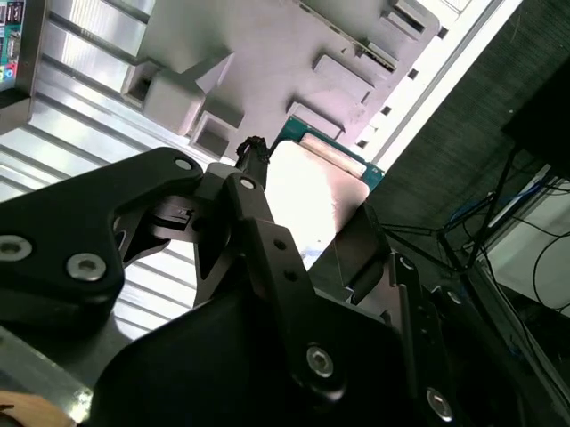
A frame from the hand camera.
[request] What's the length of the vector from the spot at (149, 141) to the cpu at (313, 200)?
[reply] About 0.282 metres apart.
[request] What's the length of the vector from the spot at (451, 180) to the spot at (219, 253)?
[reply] About 1.358 metres apart.
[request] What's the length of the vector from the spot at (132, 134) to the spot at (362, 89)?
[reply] About 0.237 metres apart.
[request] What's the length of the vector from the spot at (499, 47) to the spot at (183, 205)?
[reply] About 1.267 metres apart.
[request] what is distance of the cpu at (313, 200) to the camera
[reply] The cpu at (313, 200) sits about 0.146 metres away.
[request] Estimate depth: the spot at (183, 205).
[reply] The camera is 0.103 metres from the spot at (183, 205).
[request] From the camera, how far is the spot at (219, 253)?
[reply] 0.105 metres or so.
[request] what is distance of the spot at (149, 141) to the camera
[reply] Approximately 0.372 metres.
